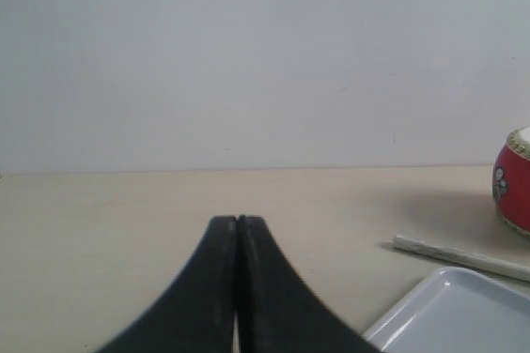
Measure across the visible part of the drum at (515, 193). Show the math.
True size ≈ 11.2 cm
Edges: (515, 130), (515, 228)
Size in the image = 228 - 130 = 98 px
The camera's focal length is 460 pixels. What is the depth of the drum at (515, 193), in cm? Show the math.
Distance from the camera = focal length · true size / size in the image = 460 · 11.2 / 98 = 52.6 cm
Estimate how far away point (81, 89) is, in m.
0.673
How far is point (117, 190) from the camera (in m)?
0.668
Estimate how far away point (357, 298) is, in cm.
44.1
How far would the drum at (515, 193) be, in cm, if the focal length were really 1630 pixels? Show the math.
Distance from the camera = focal length · true size / size in the image = 1630 · 11.2 / 98 = 186.3 cm
